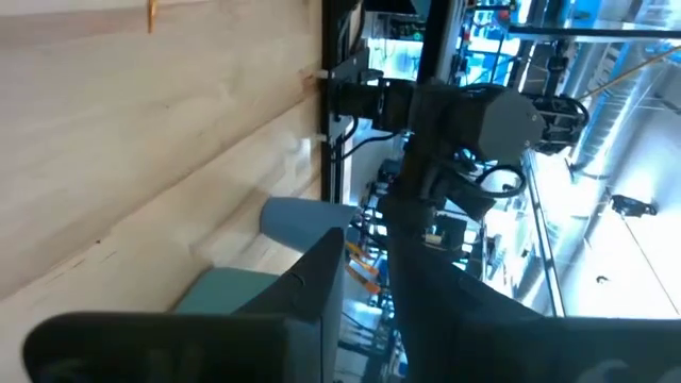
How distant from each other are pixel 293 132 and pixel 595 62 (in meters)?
5.159

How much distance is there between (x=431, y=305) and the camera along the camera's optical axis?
0.242 ft

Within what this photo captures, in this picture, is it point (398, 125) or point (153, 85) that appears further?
point (398, 125)

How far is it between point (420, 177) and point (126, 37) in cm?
29.1

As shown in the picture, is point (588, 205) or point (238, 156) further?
point (588, 205)

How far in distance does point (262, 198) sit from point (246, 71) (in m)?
0.163

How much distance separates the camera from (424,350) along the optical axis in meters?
0.079

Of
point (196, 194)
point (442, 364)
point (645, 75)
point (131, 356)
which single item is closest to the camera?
point (131, 356)

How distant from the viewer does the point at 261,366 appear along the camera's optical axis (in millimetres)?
35

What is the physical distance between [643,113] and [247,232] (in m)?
4.990

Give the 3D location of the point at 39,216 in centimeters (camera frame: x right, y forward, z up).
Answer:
(-17.8, 20.3, -1.4)

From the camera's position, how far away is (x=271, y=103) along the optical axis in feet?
1.402

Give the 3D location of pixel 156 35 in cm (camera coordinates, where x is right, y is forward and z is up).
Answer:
(-13.3, 25.2, 11.7)

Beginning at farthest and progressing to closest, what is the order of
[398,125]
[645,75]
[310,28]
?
1. [645,75]
2. [398,125]
3. [310,28]

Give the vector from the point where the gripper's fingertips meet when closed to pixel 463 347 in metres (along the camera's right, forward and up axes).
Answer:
(0.012, -0.049, -0.009)

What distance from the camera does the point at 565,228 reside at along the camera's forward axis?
4361mm

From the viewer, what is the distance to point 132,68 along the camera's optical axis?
0.786 feet

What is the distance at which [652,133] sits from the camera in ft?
11.951

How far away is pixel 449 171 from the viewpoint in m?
0.381

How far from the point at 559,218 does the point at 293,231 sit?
4.903 m

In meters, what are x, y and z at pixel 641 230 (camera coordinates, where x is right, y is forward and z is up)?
(3.164, 3.550, -0.381)

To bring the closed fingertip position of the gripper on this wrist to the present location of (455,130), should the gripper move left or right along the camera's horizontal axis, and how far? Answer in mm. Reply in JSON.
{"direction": "right", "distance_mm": 105}

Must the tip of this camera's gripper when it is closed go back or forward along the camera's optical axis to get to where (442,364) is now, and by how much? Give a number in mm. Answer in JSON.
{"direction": "back", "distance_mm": 40}

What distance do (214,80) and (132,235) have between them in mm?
156

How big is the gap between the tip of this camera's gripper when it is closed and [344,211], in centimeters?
32.5

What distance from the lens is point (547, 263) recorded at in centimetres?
429.2

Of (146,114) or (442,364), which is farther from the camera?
(146,114)
